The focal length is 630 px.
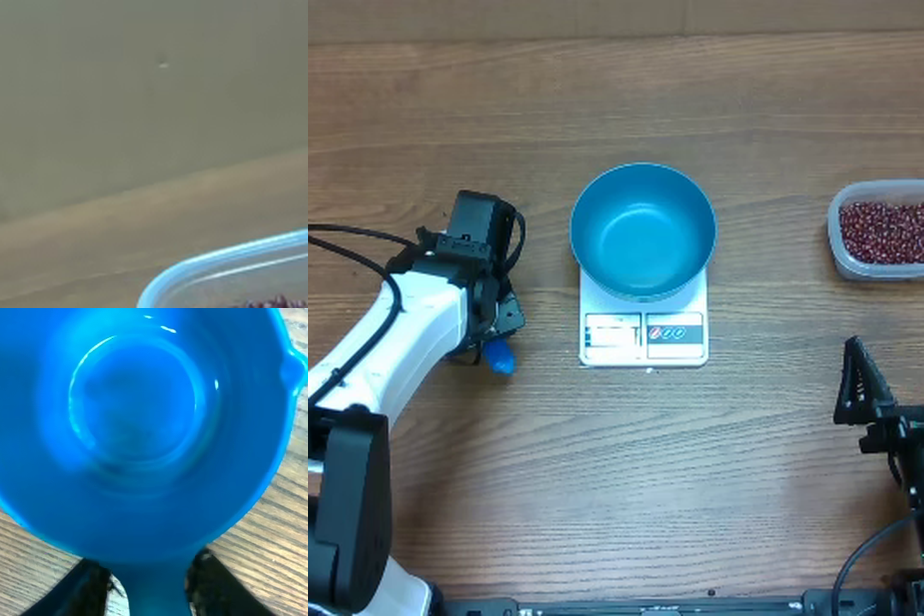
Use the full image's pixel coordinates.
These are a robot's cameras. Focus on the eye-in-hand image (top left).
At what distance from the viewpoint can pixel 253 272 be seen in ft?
1.127

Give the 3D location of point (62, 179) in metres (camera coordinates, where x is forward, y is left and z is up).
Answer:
(0.629, 0.094, -0.026)

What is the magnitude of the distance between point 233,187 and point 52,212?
0.597 ft

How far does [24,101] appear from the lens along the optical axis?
60.1cm

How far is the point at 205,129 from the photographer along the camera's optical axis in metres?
0.619

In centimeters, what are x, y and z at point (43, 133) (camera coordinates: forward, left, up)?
(61.3, 11.0, 2.0)

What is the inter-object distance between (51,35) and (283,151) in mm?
247

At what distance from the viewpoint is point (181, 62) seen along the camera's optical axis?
597 mm

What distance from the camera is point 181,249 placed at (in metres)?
0.503

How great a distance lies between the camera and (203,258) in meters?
0.342

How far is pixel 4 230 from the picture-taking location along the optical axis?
0.618 metres

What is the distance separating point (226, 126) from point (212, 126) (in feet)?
0.041

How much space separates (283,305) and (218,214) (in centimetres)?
20.3

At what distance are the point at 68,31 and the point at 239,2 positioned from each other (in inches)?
6.03

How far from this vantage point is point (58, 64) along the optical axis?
0.592 metres

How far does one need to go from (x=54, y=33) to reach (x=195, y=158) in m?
0.181

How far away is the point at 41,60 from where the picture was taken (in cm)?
58.9

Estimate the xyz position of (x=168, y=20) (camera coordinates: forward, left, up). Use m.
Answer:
(0.583, -0.010, 0.119)
